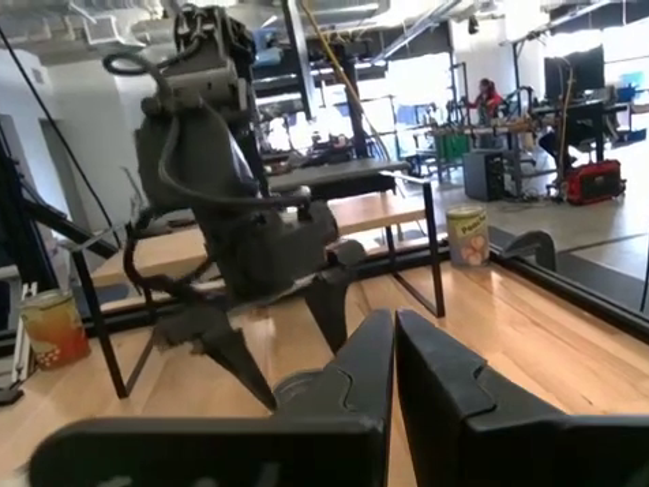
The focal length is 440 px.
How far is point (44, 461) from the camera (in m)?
0.035
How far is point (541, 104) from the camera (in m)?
4.433
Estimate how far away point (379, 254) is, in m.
0.825
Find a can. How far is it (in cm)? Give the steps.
Position in the image: (51, 315)
Edges: (42, 292), (66, 364)
Size in the image = sqrt((66 - 42)^2 + (364 - 292)^2) = 76 px
Physical size: about 10.8 cm
Distance from the camera = focal length * physical size / size in the image = 440 * 10.8 / 76 = 62.5 cm
